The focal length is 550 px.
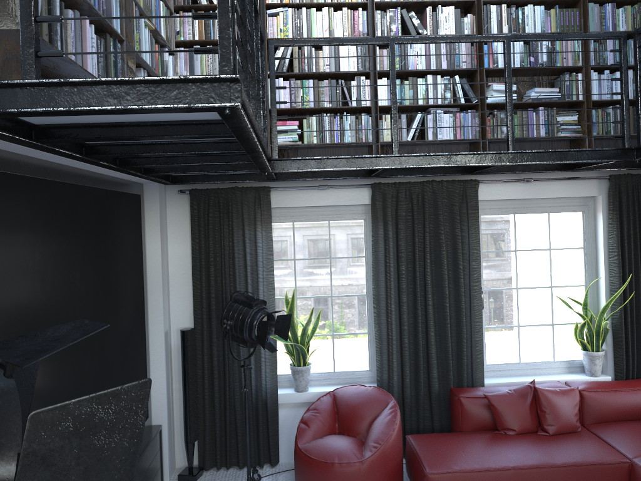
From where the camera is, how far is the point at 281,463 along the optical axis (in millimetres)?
4770

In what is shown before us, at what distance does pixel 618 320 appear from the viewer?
4.84 m

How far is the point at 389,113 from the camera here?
181 inches

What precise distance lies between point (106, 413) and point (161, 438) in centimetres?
430

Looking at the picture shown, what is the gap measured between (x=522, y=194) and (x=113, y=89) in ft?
13.3

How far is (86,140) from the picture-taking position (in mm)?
2246

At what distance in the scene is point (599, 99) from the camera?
15.3ft

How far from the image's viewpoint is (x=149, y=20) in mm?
3230

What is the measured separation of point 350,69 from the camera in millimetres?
4566

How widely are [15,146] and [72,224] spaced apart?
86cm

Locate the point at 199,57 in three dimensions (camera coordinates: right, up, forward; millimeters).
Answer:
(-983, 1306, 4523)

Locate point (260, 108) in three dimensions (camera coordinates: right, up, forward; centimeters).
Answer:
(-36, 65, 328)

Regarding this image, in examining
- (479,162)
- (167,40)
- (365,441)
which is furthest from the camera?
(365,441)

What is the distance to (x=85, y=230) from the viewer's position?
3211 millimetres

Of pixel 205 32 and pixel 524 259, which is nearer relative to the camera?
pixel 205 32

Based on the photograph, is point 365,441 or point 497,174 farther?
point 497,174

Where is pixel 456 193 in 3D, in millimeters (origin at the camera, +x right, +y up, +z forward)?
(1165, 215, 4769)

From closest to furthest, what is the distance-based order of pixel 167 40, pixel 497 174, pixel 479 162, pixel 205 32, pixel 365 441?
pixel 167 40
pixel 479 162
pixel 365 441
pixel 205 32
pixel 497 174

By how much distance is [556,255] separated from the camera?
507cm

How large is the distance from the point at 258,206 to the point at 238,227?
247 mm

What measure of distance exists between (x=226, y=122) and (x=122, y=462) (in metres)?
1.44

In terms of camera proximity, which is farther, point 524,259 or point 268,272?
point 524,259

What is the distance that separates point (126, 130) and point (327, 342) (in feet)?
10.5
